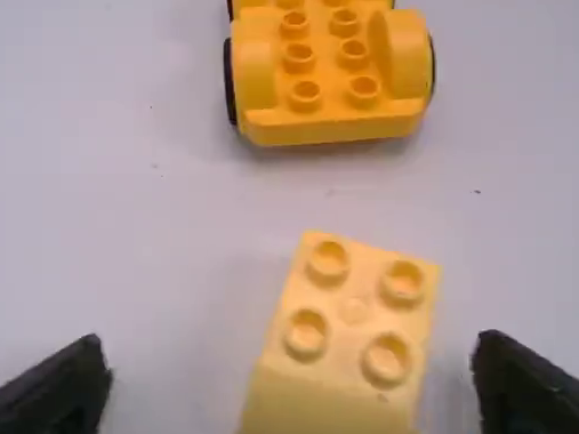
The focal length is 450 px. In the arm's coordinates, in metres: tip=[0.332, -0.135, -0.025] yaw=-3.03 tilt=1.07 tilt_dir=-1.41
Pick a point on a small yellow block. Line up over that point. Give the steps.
Small yellow block: pixel (345, 358)
Spot straight below the gripper: (291, 358)
Gap right in the picture ≈ 0.011 m
Gap up in the picture ≈ -0.004 m
Picture right, in the arm's axes = (cos(yaw), sin(yaw)) = (cos(-3.03), sin(-3.03)) = (-0.994, -0.111)
Picture up, in the arm's axes = (-sin(yaw), cos(yaw)) = (0.111, -0.994)
Move = gap right × picture right + gap up × picture up = 0.011 × (-0.994, -0.111) + (-0.004) × (0.111, -0.994) = (-0.011, 0.003) m
Goal = tip + move = (0.332, -0.135) + (-0.011, 0.003) = (0.321, -0.132) m
Length of the move = √((-0.011)² + 0.003²) = 0.011 m
Lined up before moving (within 0.02 m)? 0.011 < 0.02, so yes
